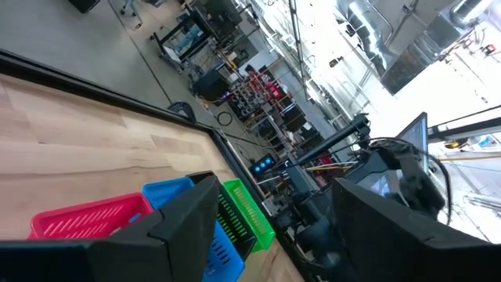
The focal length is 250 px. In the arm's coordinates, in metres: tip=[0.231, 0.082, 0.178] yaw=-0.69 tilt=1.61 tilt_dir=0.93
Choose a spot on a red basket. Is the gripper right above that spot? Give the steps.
Red basket: at (89, 220)
Where the gripper would land: below the picture
Gap right in the picture ~ -0.033 m
Gap up in the picture ~ 0.079 m
Picture right, in the arm's axes = (cos(yaw), sin(yaw)) = (cos(-0.69), sin(-0.69)) = (0.771, -0.637)
Picture up, in the arm's axes = (-sin(yaw), cos(yaw)) = (0.637, 0.771)
Move = gap right * picture right + gap up * picture up = -0.033 * (0.771, -0.637) + 0.079 * (0.637, 0.771) = (0.025, 0.082) m
Target = tip + move = (0.231, 0.082) + (0.025, 0.082) = (0.256, 0.164) m
Length of the move = sqrt(0.025**2 + 0.082**2) = 0.086 m
Lined up (within 0.02 m)? 0.086 >= 0.02, so no
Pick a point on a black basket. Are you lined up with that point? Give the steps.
Black basket: at (236, 226)
Where the gripper would land: below the picture
Gap right in the picture ~ 0.150 m
Gap up in the picture ~ 0.290 m
Picture right, in the arm's axes = (cos(yaw), sin(yaw)) = (cos(-0.69), sin(-0.69)) = (0.771, -0.637)
Picture up, in the arm's axes = (-sin(yaw), cos(yaw)) = (0.637, 0.771)
Move = gap right * picture right + gap up * picture up = 0.150 * (0.771, -0.637) + 0.290 * (0.637, 0.771) = (0.300, 0.128) m
Target = tip + move = (0.231, 0.082) + (0.300, 0.128) = (0.531, 0.210) m
Length of the move = sqrt(0.300**2 + 0.128**2) = 0.326 m
Lined up (within 0.02 m)? 0.326 >= 0.02, so no
